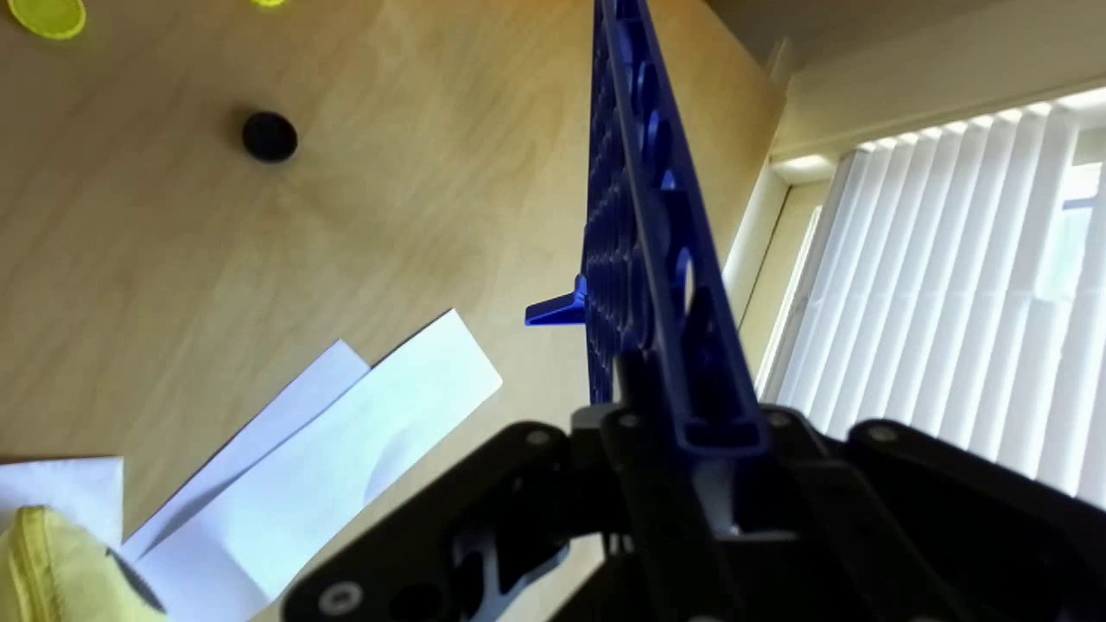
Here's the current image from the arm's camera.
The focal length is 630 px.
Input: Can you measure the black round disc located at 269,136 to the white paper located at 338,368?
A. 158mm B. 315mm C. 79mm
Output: A
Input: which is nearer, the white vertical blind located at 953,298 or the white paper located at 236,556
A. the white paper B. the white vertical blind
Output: A
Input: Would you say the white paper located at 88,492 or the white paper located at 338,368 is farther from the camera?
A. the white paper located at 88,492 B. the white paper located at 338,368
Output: B
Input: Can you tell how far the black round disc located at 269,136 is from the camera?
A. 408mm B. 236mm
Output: A
